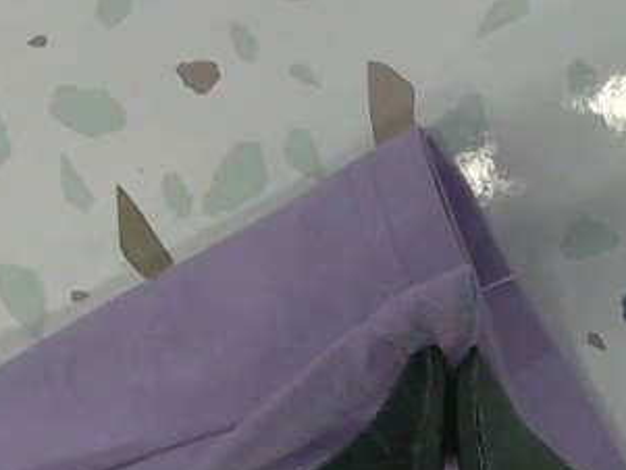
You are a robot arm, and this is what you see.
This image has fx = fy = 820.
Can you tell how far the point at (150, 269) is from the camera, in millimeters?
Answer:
227
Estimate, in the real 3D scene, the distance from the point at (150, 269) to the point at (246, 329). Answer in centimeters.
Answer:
3.0
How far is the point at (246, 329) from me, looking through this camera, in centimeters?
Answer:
21.9
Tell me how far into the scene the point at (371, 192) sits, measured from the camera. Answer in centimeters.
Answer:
20.6
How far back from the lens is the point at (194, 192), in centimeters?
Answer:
22.1
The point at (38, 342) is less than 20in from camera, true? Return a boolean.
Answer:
true
